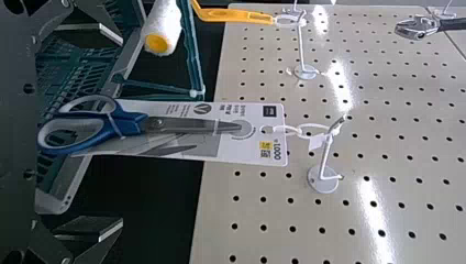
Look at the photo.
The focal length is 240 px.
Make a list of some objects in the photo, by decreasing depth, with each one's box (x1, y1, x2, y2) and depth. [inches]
1. yellow handled tool: [191, 0, 274, 25], 11.6 in
2. white paint roller: [141, 0, 181, 56], 10.6 in
3. blue handled scissors: [37, 95, 242, 155], 7.7 in

